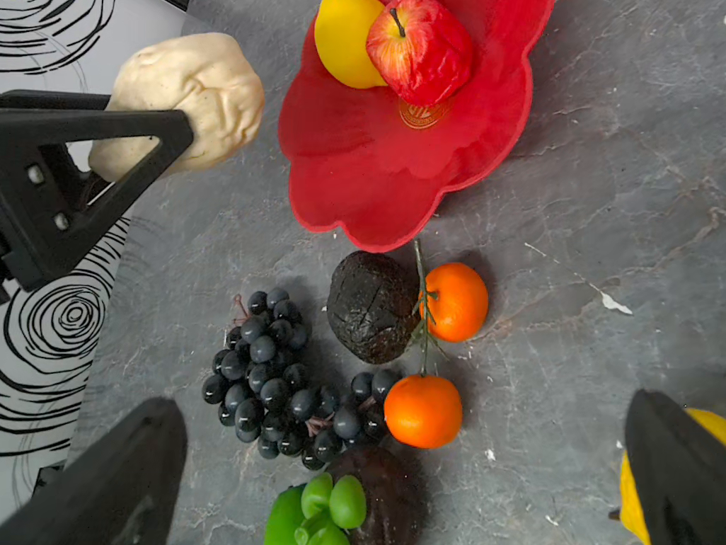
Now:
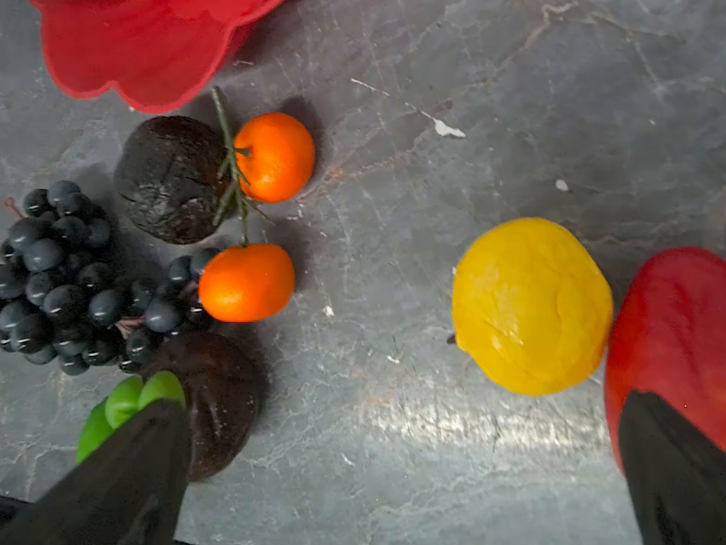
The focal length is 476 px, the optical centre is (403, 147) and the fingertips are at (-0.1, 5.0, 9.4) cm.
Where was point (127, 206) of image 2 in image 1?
[337, 323]
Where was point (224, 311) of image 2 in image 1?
[405, 434]
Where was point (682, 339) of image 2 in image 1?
out of view
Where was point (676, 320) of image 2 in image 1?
out of view
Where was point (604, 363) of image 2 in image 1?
out of view
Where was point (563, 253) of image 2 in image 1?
out of view
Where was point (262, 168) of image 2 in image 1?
[445, 311]
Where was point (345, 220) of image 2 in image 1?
[511, 370]
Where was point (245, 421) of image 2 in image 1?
[408, 544]
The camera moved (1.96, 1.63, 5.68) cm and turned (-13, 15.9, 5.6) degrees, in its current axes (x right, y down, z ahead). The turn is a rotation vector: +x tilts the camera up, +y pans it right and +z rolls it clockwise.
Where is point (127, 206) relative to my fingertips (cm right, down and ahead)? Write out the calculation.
In image 1: (337, 323)
Lens distortion: small
With the camera's turn undone = (337, 323) rotated by (13, -15.9, -5.6) degrees = (214, 228)
Shift in x = 214 - 127 = 87 px
Pixels from centre = 214 - 403 = -189 px
Depth = (focal length * move right - pixels from centre * move ahead) / shift = (476 * 1.96 - (-189) * 5.68) / 87 = (932.96 - (-1073.52)) / 87 = 2006.48 / 87 = 23.1 cm
Right of the camera ≈ -13.4 cm
Down from the camera ≈ 2.7 cm
Offset = (right, down, depth) - fingertips = (-13.4, 2.7, 23.1) - (-0.1, 5.0, 9.4) = (-13.3, -2.3, 13.7) cm
If I closed now, would that point be between the fingertips? no
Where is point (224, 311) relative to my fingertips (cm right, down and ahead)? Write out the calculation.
In image 1: (405, 434)
Lens distortion: small
With the camera's turn undone = (405, 434) rotated by (13, -15.9, -5.6) degrees = (297, 313)
Shift in x = 297 - 224 = 73 px
Pixels from centre = 297 - 403 = -106 px
Depth = (focal length * move right - pixels from centre * move ahead) / shift = (476 * 1.96 - (-106) * 5.68) / 73 = (932.96 - (-602.08)) / 73 = 1535.04 / 73 = 21.0 cm
Right of the camera ≈ -7.9 cm
Down from the camera ≈ 6.8 cm
Offset = (right, down, depth) - fingertips = (-7.9, 6.8, 21.0) - (-0.1, 5.0, 9.4) = (-7.8, 1.8, 11.6) cm
If I closed now, would that point be between the fingertips? no
